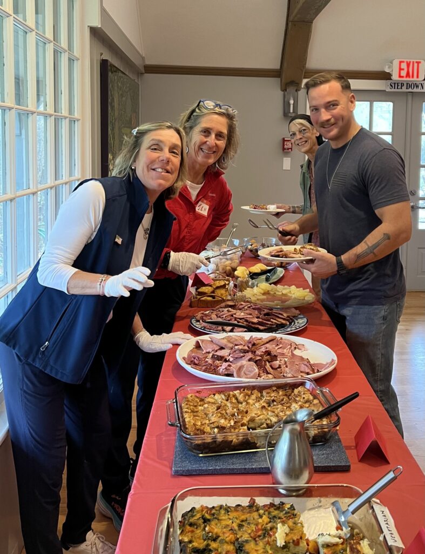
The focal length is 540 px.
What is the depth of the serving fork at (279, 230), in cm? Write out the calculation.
Opposite edges: (263, 220), (292, 237)
True size: about 16.9 cm
Apparent size = sqrt((292 - 263)^2 + (237 - 220)^2) = 34 px
Depth = focal length * true size / apparent size = 540 * 16.9 / 34 = 268.4 cm
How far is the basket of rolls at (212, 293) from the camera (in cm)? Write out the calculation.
Opposite edges: (190, 297), (230, 297)
True size: about 16.9 cm
Apparent size = 230 - 190 = 40 px
Depth = focal length * true size / apparent size = 540 * 16.9 / 40 = 228.2 cm
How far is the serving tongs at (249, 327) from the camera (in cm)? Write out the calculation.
Opposite edges: (201, 321), (283, 327)
True size: about 28.5 cm
Apparent size = sqrt((283 - 201)^2 + (327 - 321)^2) = 82 px
Depth = focal length * true size / apparent size = 540 * 28.5 / 82 = 187.7 cm
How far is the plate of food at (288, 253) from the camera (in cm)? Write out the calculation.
Opposite edges: (258, 254), (327, 252)
True size: about 27.5 cm
Apparent size = sqrt((327 - 258)^2 + (254 - 252)^2) = 69 px
Depth = focal length * true size / apparent size = 540 * 27.5 / 69 = 215.2 cm
